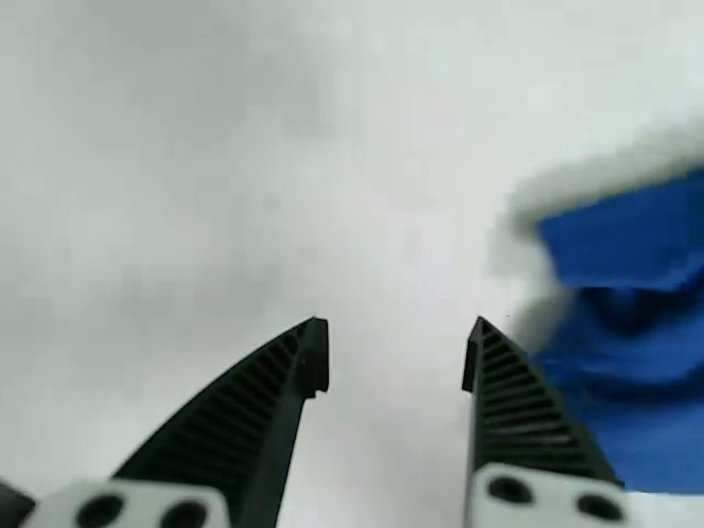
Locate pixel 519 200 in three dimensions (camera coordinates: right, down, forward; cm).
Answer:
(6.9, -2.6, 20.4)

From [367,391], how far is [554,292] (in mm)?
92

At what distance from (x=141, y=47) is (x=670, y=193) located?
0.716 feet

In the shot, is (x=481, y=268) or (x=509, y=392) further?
(x=481, y=268)

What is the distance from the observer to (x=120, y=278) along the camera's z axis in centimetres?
23.1

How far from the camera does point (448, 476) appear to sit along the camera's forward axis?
0.229 m

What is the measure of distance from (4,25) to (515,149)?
0.739ft

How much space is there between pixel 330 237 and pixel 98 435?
0.153 m

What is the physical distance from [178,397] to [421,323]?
121mm

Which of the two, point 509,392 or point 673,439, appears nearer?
point 509,392

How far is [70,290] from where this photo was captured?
9.23 inches

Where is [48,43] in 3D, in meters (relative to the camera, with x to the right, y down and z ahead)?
(-0.130, -0.095, 0.214)

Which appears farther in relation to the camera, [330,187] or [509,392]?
[330,187]

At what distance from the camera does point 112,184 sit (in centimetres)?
22.3

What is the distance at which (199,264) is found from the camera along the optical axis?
0.738ft

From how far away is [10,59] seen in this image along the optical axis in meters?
0.217

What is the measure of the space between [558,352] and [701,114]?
0.107m

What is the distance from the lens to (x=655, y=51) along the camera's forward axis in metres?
0.189

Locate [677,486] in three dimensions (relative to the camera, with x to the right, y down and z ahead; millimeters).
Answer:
(136, 93, 207)

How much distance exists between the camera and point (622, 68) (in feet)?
0.628

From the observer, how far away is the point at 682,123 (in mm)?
192
